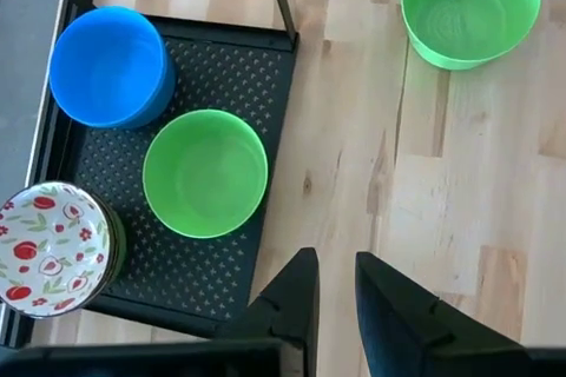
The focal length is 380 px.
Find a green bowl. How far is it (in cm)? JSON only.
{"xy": [205, 172], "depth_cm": 38.8}
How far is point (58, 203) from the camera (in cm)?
36.8
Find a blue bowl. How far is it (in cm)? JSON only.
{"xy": [107, 65], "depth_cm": 40.5}
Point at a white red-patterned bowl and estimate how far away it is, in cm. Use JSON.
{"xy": [46, 249], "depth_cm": 37.7}
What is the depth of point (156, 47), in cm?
38.3
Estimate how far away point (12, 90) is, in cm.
139.4
